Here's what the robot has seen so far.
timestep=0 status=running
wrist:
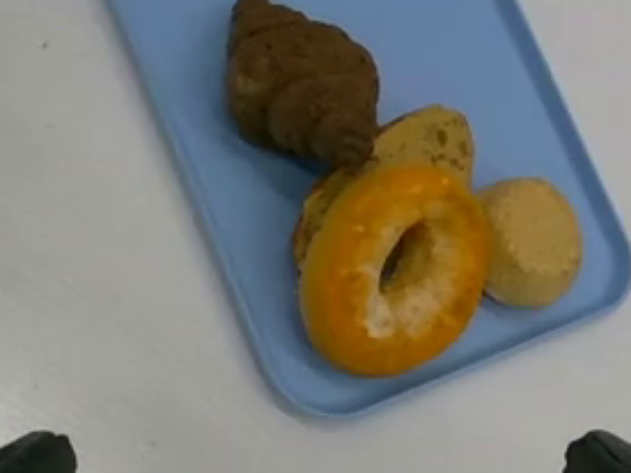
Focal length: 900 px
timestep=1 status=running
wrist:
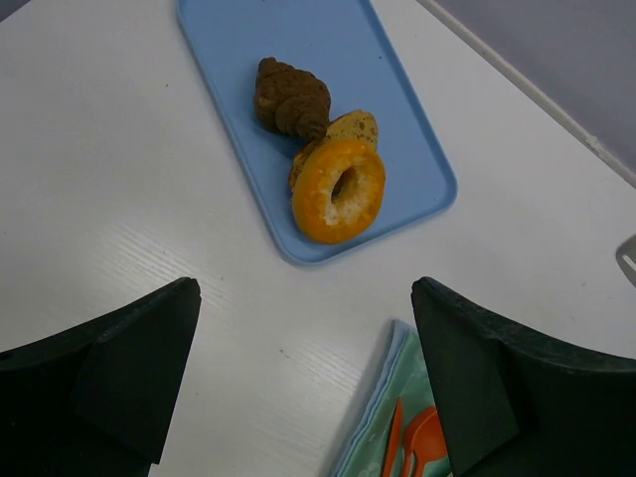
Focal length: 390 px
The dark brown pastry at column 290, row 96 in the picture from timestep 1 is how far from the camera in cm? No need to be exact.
34 cm.
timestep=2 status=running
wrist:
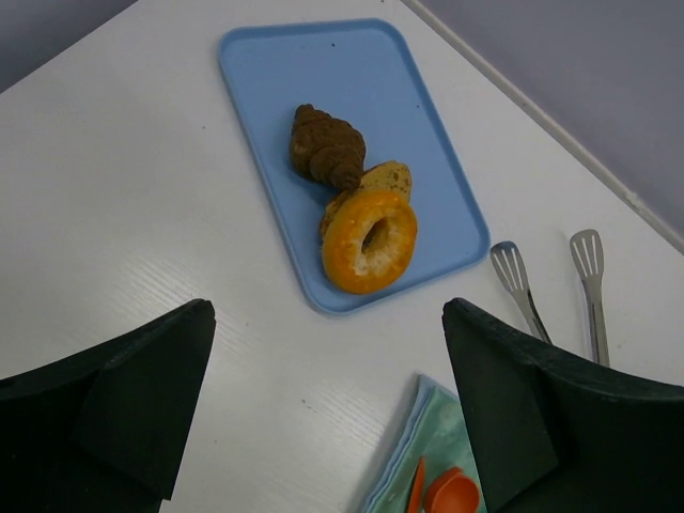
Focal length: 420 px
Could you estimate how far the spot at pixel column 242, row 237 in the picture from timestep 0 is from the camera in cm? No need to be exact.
41 cm.
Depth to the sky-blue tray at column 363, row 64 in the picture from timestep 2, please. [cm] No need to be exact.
47 cm.
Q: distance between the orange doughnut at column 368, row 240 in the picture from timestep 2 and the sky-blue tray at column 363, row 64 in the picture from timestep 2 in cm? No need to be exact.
22 cm.
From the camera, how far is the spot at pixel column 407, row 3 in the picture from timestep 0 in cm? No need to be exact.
50 cm.
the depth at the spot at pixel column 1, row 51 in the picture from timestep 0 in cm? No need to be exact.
41 cm.
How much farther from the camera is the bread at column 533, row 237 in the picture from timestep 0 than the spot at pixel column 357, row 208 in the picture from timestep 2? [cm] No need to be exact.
7 cm.
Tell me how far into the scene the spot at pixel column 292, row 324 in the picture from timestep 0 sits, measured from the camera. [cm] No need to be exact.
41 cm.
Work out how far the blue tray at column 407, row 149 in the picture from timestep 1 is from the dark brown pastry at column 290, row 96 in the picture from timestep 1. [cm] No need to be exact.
15 cm.
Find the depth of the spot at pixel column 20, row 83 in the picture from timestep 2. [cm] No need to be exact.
35 cm.
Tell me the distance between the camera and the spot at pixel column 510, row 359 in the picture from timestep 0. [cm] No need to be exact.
44 cm.
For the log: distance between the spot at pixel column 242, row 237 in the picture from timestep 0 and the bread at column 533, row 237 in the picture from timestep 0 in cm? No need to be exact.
14 cm.
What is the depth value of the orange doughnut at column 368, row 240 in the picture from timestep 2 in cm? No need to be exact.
38 cm.
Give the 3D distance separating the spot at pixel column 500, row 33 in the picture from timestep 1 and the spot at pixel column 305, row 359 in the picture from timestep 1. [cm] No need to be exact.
49 cm.
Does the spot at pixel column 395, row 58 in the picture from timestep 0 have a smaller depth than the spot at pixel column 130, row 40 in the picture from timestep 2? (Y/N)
N.
